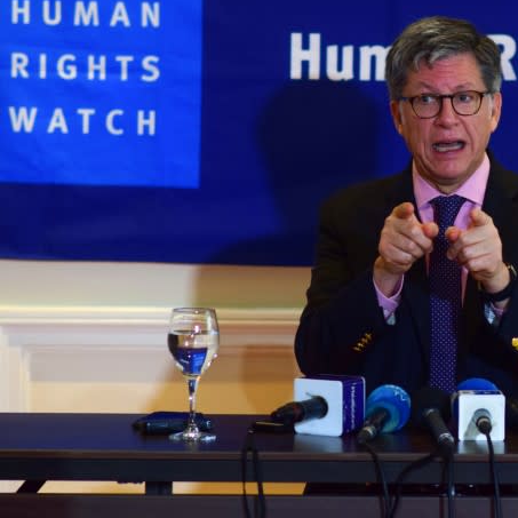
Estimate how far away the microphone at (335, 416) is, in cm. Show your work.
Edge pixels: (292, 400), (366, 400)
Actual span parallel to the image plane ~ 11.2 cm
Apparent span = 366 - 292 = 74 px
Focal length ~ 4210 px
Distance = focal length * actual span / apparent span = 4210 * 11.2 / 74 = 637.2 cm
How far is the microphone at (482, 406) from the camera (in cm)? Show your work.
Edge pixels: (478, 378), (478, 442)
Actual span parallel to the image plane ~ 9.5 cm
Apparent span = 442 - 378 = 64 px
Distance = focal length * actual span / apparent span = 4210 * 9.5 / 64 = 624.9 cm
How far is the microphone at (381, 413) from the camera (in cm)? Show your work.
Edge pixels: (386, 384), (386, 434)
Actual span parallel to the image plane ~ 7.5 cm
Apparent span = 434 - 384 = 50 px
Distance = focal length * actual span / apparent span = 4210 * 7.5 / 50 = 631.5 cm
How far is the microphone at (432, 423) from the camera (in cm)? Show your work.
Edge pixels: (430, 386), (440, 453)
Actual span parallel to the image plane ~ 10.2 cm
Apparent span = sqrt((440 - 430)**2 + (453 - 386)**2) = 68 px
Distance = focal length * actual span / apparent span = 4210 * 10.2 / 68 = 631.5 cm
